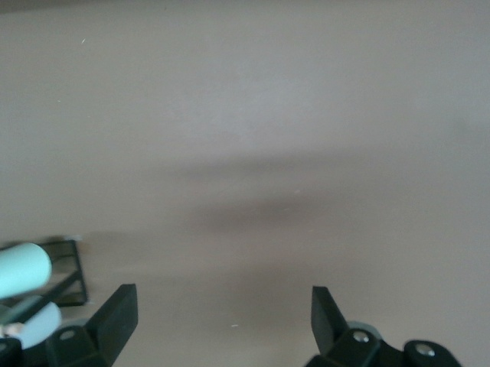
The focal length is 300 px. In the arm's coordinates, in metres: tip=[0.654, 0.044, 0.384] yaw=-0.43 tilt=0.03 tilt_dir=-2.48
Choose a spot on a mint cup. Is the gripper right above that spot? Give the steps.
Mint cup: at (23, 269)
Going straight down, the gripper lands at: (241, 187)
Error right in the image: about -0.327 m
Error up in the image: about -0.104 m
Image right, in the arm's axes = (cos(yaw), sin(yaw)) = (cos(-0.43), sin(-0.43)) = (0.909, -0.417)
Image up, in the arm's axes = (-sin(yaw), cos(yaw)) = (0.417, 0.909)
Move = error right * image right + error up * image up = -0.327 * (0.909, -0.417) + (-0.104) * (0.417, 0.909) = (-0.341, 0.042) m
New position = tip + move = (0.654, 0.044) + (-0.341, 0.042) = (0.313, 0.086) m
Distance to move = sqrt((-0.341)^2 + 0.042^2) = 0.344 m
Lined up (within 0.02 m)? 0.344 >= 0.02, so no
